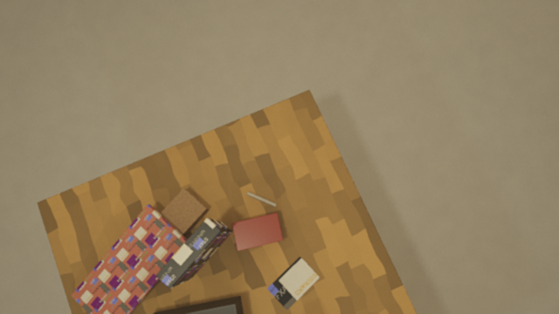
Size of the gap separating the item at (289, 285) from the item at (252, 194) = 105 millimeters
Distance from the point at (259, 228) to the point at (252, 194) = 76 millimeters
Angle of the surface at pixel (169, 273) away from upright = 90°
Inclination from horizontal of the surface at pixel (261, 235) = 0°
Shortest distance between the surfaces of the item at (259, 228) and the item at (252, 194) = 13 millimeters
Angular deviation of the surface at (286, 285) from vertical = 90°
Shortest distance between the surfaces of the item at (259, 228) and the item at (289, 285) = 44 millimeters
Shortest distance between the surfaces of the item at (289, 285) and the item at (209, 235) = 120 millimeters
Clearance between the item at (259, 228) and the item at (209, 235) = 6 millimeters
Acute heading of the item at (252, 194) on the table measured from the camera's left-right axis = 24°
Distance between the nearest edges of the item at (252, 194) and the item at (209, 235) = 71 millimeters
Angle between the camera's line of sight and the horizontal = 78°
